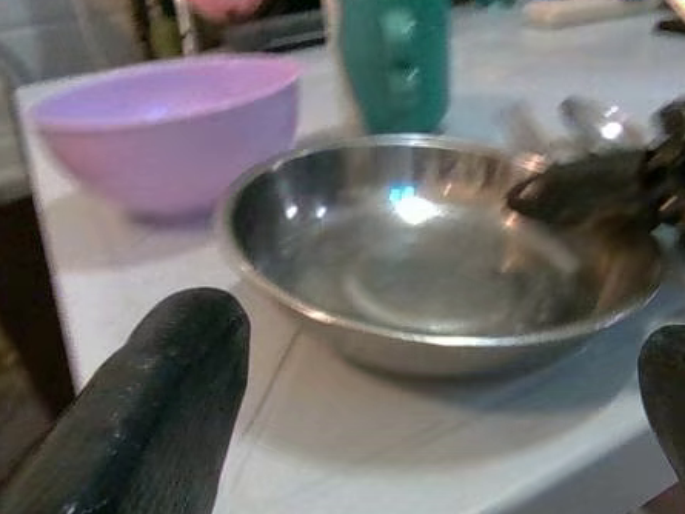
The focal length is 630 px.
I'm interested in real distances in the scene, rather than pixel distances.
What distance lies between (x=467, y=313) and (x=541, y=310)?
28mm

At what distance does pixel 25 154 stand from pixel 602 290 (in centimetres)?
45.0

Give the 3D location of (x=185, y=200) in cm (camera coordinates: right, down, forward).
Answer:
(-7.7, -2.7, 32.3)

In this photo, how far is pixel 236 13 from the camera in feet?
2.448

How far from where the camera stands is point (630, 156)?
22.9cm

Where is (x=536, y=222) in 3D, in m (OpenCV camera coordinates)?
(0.085, -0.015, 0.269)

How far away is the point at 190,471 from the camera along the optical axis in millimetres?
76

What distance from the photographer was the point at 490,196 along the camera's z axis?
0.293 meters

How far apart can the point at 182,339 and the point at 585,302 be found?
0.184 meters

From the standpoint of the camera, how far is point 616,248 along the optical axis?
0.233 m

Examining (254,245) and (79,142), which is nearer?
(254,245)

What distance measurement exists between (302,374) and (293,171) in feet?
0.333

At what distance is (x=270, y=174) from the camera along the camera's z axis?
0.895 feet

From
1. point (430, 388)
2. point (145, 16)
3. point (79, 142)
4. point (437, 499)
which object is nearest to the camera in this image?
point (437, 499)

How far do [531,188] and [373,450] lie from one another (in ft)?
0.451

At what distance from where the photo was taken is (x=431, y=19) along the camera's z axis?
37.0cm

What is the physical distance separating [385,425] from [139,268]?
0.166 meters

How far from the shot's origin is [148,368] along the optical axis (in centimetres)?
7.3

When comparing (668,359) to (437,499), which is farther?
(437,499)

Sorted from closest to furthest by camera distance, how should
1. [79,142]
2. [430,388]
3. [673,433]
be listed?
[673,433] → [430,388] → [79,142]

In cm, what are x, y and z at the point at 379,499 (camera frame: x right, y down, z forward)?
(1.0, 6.6, 16.8)

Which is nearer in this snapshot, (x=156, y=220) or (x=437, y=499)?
(x=437, y=499)

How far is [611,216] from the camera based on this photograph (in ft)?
0.773
